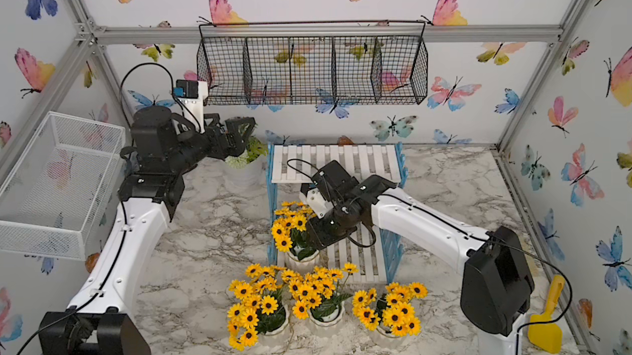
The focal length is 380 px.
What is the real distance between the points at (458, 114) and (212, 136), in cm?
82.5
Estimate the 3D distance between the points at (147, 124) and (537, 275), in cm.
96.1
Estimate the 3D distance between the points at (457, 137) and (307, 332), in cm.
80.7
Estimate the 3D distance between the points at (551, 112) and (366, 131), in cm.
51.5
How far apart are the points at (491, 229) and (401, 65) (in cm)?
50.9
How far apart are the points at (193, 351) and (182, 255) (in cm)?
24.9
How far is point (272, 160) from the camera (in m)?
0.819
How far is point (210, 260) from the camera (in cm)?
97.9
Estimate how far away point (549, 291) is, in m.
0.914
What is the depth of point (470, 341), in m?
0.852
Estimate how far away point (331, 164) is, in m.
0.719
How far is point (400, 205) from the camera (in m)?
0.607
